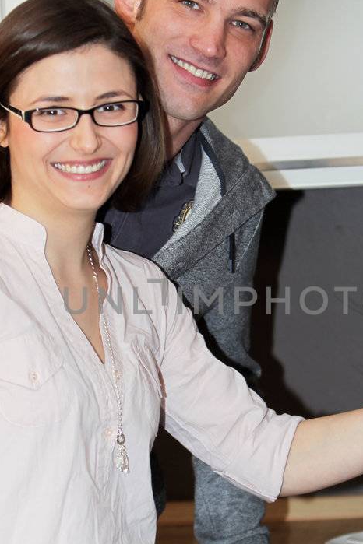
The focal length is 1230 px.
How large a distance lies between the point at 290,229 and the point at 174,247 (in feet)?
1.99

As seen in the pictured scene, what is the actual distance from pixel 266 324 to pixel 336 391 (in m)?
0.19

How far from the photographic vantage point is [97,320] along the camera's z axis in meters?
1.39

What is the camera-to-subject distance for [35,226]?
53.8 inches

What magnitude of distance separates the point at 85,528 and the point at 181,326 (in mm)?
382

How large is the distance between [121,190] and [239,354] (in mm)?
441

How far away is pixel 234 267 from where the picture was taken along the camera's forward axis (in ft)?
6.30

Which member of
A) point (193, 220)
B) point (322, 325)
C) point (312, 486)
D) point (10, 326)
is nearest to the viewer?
point (10, 326)

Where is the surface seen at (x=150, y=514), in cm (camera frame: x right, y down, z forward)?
(-3, 26, 133)

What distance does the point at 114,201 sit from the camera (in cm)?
164

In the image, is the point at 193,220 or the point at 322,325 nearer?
the point at 193,220

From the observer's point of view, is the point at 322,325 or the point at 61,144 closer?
the point at 61,144

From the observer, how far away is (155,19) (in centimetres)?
181

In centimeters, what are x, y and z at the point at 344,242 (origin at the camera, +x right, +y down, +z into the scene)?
(31, -6, 235)

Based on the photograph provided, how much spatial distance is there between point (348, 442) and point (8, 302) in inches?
18.2

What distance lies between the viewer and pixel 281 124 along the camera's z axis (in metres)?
1.95

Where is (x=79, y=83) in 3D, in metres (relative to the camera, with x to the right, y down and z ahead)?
(-0.11, -0.21, 1.36)

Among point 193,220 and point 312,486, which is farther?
point 193,220

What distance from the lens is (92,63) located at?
1.37 m

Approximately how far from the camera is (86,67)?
137 centimetres

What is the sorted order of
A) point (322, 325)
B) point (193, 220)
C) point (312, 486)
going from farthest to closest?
point (322, 325) > point (193, 220) > point (312, 486)

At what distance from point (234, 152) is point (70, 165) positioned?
54 cm

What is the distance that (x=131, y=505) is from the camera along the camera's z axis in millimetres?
1306
